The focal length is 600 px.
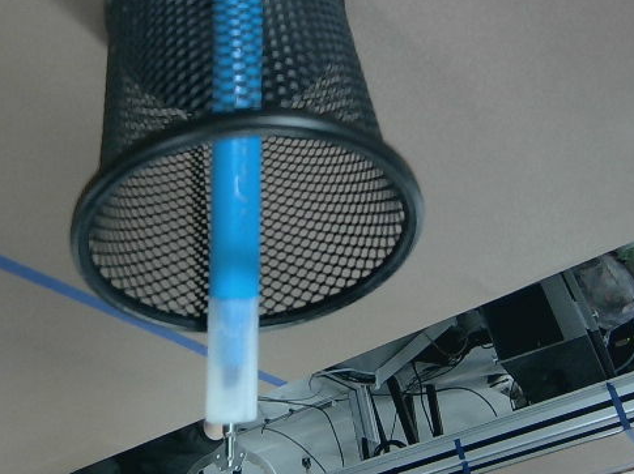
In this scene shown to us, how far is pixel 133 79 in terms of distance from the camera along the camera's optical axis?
15.1 cm

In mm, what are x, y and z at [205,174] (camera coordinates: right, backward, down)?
(-39, -213, -22)

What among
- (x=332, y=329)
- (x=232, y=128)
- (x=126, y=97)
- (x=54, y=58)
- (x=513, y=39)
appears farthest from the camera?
(x=332, y=329)

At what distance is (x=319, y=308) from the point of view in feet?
0.646

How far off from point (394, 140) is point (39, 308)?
8.61 inches

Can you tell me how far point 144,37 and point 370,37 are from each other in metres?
0.097

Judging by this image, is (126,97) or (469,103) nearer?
(126,97)

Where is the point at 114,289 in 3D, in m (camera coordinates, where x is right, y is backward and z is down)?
(-0.056, -0.164, 0.014)

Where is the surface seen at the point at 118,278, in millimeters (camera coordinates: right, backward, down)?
(-56, -166, 12)

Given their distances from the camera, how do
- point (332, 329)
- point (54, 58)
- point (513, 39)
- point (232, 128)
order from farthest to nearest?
1. point (332, 329)
2. point (513, 39)
3. point (54, 58)
4. point (232, 128)

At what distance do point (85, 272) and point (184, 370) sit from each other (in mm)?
292

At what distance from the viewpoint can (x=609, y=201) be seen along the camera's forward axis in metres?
0.339

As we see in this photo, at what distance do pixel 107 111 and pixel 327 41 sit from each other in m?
0.061

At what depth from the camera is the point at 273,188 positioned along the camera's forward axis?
0.697 feet

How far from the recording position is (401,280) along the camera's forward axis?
37.2 cm

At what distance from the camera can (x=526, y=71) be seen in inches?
9.83

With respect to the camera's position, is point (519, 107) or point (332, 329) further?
point (332, 329)

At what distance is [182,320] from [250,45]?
8.5cm

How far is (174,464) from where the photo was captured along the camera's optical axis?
1095mm

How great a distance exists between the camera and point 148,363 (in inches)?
16.24

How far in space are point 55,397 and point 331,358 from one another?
20.4 cm

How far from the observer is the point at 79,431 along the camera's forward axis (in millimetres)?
491

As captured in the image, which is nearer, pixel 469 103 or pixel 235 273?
pixel 235 273
